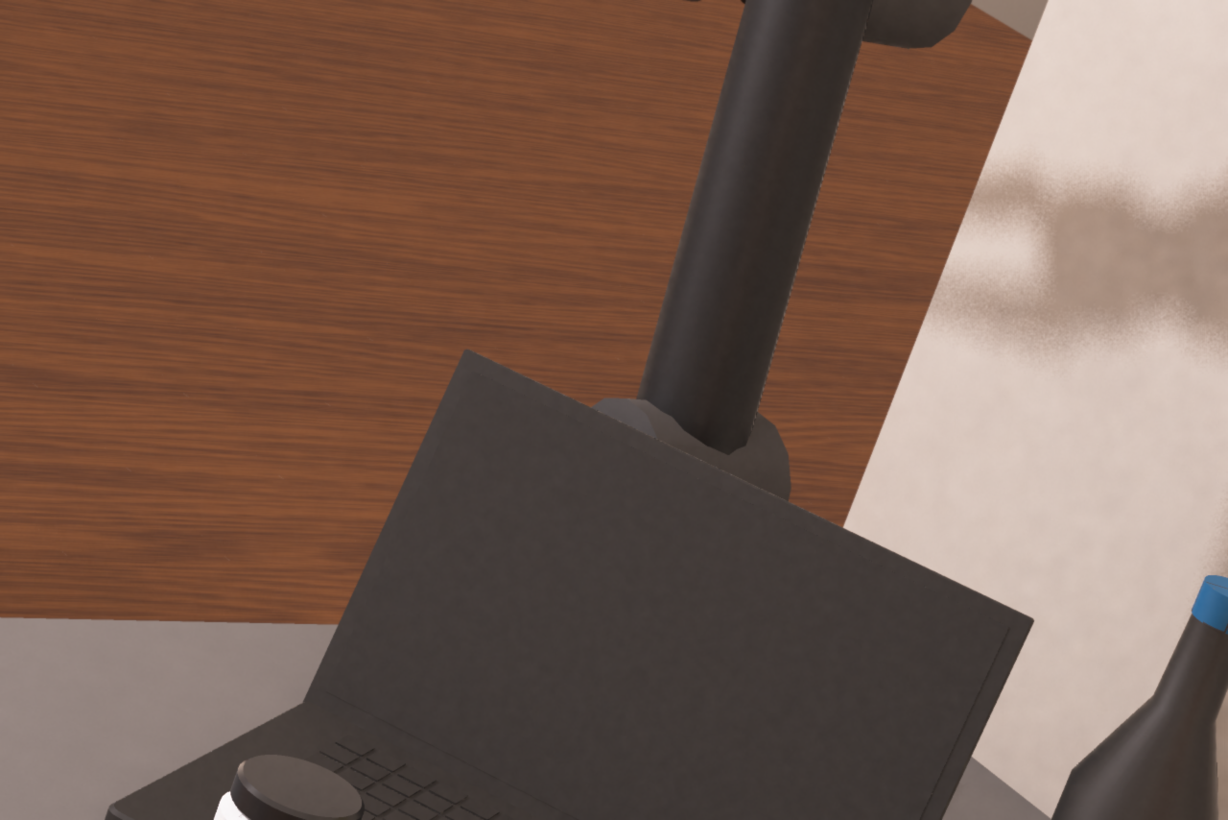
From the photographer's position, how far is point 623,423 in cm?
224.3

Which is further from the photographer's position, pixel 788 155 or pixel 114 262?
pixel 114 262

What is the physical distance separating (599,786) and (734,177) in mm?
326

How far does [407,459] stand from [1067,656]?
222.1cm

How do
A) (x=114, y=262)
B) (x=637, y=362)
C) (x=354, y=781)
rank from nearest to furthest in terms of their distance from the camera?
(x=354, y=781)
(x=114, y=262)
(x=637, y=362)

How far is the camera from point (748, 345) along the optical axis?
7.443 feet

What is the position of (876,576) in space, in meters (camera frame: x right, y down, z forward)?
(0.134, 0.085, 2.199)

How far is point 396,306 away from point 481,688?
9.634 feet

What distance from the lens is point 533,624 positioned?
224.6 cm

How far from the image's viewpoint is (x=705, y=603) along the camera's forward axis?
2222 millimetres

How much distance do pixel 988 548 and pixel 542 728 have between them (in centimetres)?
42.7

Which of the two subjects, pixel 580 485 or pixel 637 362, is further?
pixel 637 362

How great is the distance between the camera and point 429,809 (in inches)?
86.51

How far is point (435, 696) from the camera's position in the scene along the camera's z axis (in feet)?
7.41

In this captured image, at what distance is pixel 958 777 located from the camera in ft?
7.15

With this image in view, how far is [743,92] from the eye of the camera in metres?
2.24

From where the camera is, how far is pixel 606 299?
18.032ft

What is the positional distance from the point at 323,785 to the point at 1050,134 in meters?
0.78

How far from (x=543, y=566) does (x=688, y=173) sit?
157.36 inches

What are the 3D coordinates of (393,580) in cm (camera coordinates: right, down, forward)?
(-11.6, 9.0, 226.8)

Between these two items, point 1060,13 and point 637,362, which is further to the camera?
point 637,362

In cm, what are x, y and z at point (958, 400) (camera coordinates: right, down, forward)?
(20.8, -0.5, 259.2)

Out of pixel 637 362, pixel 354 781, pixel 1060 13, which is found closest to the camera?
pixel 354 781
